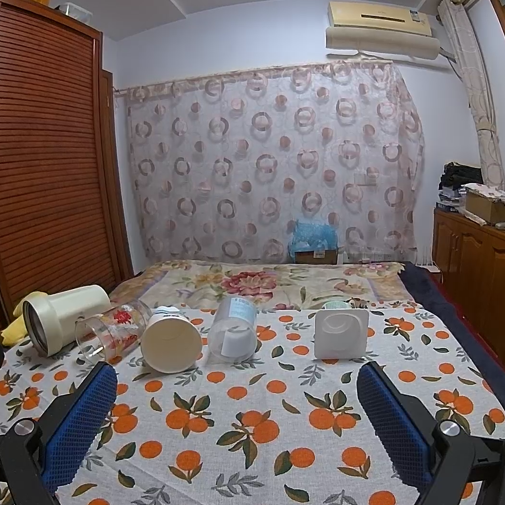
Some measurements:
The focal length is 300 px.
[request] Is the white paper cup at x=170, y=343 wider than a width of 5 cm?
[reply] Yes.
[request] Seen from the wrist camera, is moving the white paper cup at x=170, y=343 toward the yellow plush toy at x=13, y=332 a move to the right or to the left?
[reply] Left.
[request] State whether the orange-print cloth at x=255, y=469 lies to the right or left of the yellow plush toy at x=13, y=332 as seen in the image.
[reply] Right.
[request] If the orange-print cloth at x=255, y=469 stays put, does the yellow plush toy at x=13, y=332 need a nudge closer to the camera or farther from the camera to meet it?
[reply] Closer.
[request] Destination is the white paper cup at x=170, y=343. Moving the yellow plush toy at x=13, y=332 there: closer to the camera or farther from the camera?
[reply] Closer.
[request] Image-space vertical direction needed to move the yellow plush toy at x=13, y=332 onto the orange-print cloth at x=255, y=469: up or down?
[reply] Down.
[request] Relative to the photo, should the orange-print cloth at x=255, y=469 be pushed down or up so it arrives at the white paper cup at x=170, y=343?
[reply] Up.
